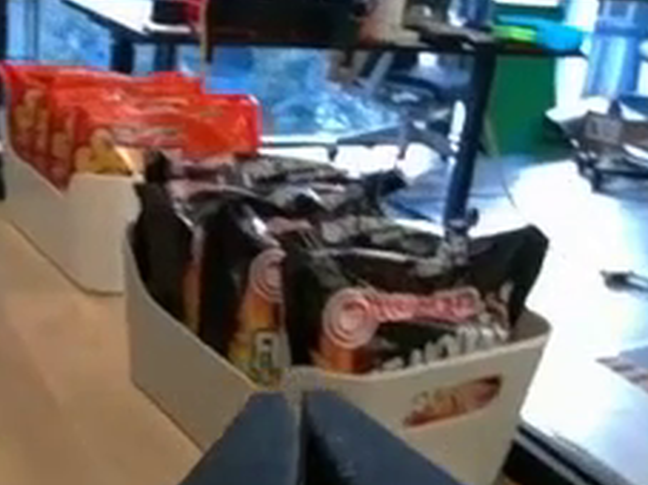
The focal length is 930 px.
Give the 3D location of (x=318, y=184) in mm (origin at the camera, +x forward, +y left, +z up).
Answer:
(489, 4, 30)

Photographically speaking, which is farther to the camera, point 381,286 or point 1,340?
point 1,340

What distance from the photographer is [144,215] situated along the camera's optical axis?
463 mm

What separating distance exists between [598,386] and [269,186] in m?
2.307

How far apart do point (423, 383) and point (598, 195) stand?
14.558ft

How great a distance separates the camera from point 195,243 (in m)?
0.430

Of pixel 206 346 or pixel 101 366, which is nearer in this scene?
pixel 206 346

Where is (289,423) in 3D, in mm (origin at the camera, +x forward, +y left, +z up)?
(92, 4, -18)

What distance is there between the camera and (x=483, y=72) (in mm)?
3519

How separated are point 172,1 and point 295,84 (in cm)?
145.6

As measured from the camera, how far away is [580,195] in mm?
4584

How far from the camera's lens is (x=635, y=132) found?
514.8 cm

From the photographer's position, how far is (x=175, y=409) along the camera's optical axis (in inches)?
17.63

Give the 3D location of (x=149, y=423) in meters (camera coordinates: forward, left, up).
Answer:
(0.454, 0.088, -0.091)

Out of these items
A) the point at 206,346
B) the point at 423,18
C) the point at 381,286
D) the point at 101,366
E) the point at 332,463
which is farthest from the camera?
the point at 423,18

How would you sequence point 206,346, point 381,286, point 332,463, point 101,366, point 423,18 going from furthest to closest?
point 423,18 → point 101,366 → point 206,346 → point 381,286 → point 332,463

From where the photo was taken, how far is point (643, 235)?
13.270 ft

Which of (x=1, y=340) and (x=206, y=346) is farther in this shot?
(x=1, y=340)

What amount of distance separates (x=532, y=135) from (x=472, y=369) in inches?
192.35

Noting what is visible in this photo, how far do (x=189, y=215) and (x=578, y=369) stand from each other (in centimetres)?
243.5

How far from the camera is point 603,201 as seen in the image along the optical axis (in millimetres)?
4523

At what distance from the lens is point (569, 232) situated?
3.946m

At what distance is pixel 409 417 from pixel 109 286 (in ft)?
0.921
